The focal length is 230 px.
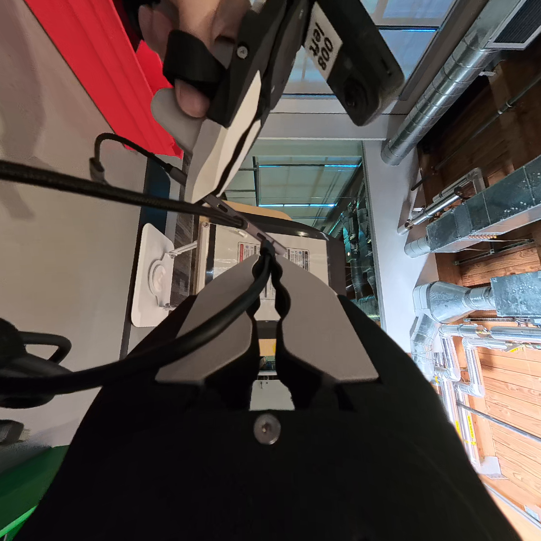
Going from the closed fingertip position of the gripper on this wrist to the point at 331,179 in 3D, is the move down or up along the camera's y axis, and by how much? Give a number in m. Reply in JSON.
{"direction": "up", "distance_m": 1.933}

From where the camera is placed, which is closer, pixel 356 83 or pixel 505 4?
pixel 356 83

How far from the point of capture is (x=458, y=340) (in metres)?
2.710

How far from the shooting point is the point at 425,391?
0.201ft

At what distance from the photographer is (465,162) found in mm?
2819

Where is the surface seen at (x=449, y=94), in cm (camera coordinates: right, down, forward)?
(174.9, -172.2, 221.7)

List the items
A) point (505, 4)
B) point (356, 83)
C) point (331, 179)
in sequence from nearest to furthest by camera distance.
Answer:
point (356, 83) → point (505, 4) → point (331, 179)

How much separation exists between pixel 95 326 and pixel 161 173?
1.311 ft

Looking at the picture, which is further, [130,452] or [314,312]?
[314,312]

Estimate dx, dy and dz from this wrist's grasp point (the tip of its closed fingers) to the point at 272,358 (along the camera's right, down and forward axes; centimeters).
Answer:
(4.5, 161.2, 400.7)

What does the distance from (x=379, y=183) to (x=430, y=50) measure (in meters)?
1.393

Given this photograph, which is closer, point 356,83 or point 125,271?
point 356,83

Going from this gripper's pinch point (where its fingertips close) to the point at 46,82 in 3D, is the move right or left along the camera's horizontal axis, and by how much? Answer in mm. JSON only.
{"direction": "left", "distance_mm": 272}

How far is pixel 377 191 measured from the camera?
3.126 m

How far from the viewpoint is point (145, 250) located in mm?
493

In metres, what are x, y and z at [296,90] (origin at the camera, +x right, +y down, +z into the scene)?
(0.343, -2.371, 2.986)

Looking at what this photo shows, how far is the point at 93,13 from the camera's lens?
25.2 centimetres

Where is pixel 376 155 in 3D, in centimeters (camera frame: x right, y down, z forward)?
(150.8, -163.7, 324.3)

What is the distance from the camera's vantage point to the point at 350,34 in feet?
0.485

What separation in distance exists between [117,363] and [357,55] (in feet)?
0.710

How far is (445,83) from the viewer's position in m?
2.167

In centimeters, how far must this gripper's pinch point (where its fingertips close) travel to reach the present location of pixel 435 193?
391.2

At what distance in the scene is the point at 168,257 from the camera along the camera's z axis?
1.943ft

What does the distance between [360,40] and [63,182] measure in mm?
190

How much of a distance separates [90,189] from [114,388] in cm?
6.1

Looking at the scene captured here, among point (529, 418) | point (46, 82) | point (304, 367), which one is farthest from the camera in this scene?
point (529, 418)

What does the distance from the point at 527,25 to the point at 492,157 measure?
1.184 m
